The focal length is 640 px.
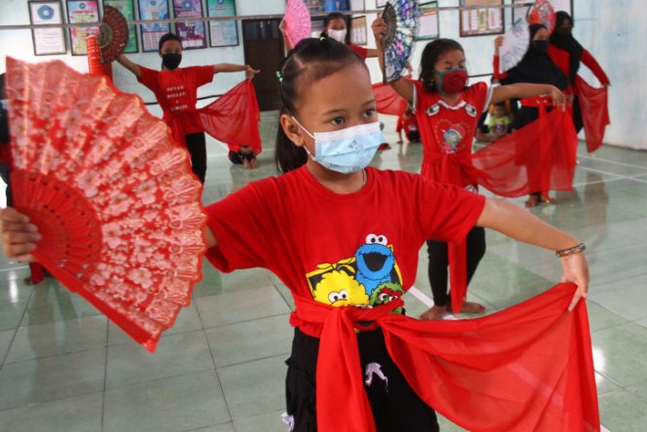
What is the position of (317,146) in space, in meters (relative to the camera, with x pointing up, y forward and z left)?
(0.15, 1.35, 0.01)

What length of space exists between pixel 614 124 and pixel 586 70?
2.63ft

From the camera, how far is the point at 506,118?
8.64 meters

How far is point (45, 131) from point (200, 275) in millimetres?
349

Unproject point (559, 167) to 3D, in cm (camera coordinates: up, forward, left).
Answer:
(33, 434, -161)

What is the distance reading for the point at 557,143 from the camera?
13.9ft

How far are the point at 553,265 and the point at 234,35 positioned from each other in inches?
459

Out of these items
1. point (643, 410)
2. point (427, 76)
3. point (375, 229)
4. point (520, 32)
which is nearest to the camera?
point (375, 229)

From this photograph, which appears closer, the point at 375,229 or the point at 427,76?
the point at 375,229

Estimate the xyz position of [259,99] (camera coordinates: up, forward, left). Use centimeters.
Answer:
(248, 1366, 136)

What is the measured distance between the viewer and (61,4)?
13.1 m

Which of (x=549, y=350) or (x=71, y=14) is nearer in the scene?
(x=549, y=350)

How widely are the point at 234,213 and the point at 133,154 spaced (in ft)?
0.95

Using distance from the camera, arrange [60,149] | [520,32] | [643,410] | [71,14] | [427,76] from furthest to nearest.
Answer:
[71,14], [520,32], [427,76], [643,410], [60,149]

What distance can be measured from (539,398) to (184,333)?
85.4 inches

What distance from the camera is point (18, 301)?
4042 mm

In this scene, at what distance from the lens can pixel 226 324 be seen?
345 cm

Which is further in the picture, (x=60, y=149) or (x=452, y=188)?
(x=452, y=188)

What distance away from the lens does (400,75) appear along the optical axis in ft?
10.0

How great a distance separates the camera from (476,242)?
3.17 m

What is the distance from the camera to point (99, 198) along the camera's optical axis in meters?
1.05

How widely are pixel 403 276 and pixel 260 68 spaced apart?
549 inches

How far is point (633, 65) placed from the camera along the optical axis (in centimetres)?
742
